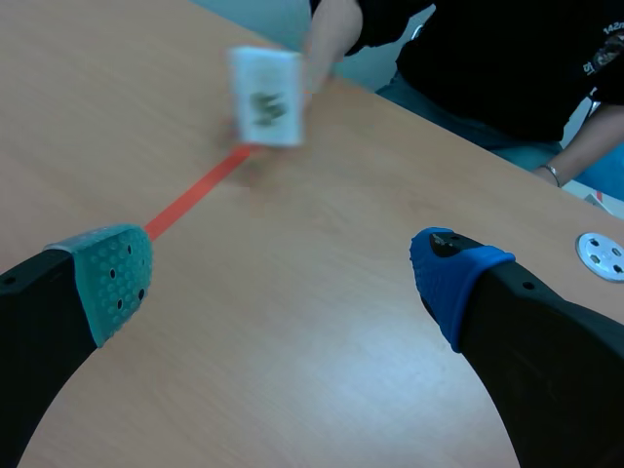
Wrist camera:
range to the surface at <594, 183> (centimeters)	146
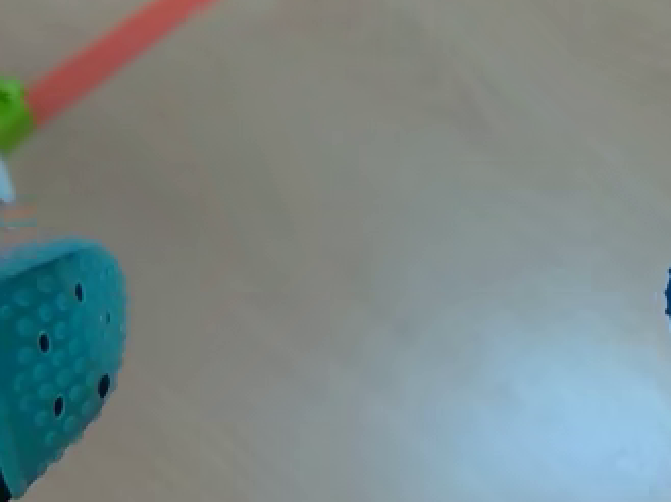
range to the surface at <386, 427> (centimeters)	34
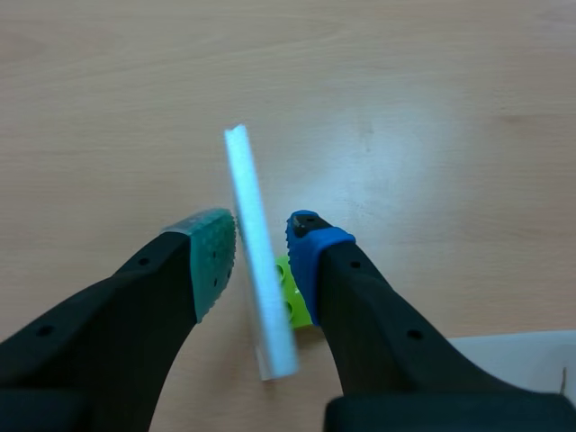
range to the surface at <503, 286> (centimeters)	16
